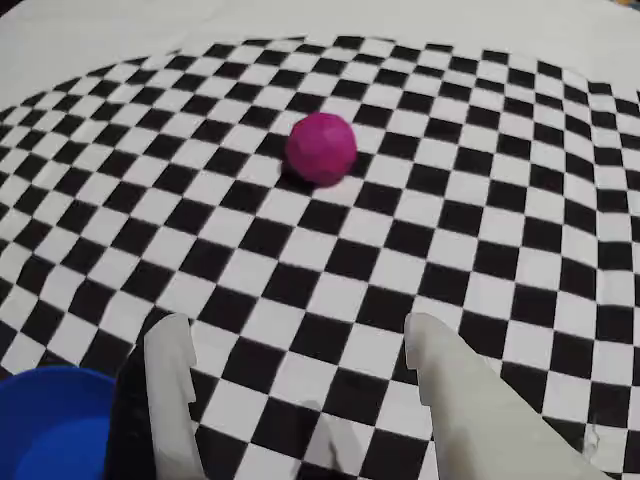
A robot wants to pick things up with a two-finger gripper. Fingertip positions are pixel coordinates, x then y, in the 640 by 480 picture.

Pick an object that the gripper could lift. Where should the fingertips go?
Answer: [[259, 179], [376, 144]]

